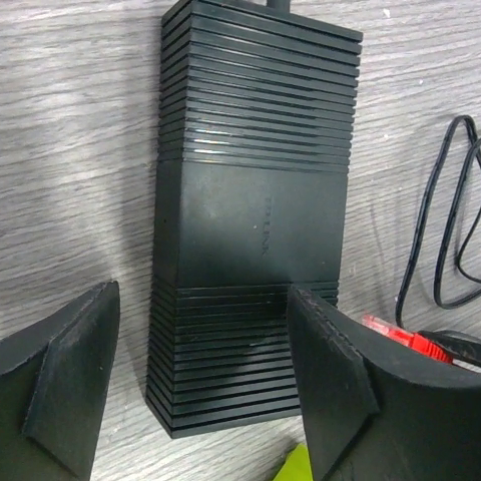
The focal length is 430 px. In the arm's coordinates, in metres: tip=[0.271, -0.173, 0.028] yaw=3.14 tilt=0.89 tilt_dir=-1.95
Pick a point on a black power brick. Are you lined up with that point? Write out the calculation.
Black power brick: at (258, 77)
Going straight down, the gripper lands at: (202, 295)
Error right in the picture ≈ 0.014 m
Error up in the picture ≈ 0.071 m
Picture right, in the arm's axes = (cos(yaw), sin(yaw)) = (cos(3.14), sin(3.14)) = (-1.000, 0.002)
Picture up, in the arm's axes = (-sin(yaw), cos(yaw)) = (-0.002, -1.000)
Move = error right × picture right + error up × picture up = 0.014 × (-1.000, 0.002) + 0.071 × (-0.002, -1.000) = (-0.014, -0.071) m
New position = tip + move = (0.271, -0.173) + (-0.014, -0.071) = (0.257, -0.244) m
Distance to move = √((-0.014)² + (-0.071)²) = 0.072 m
Lined up (within 0.02 m)? 0.072 ≥ 0.02, so no
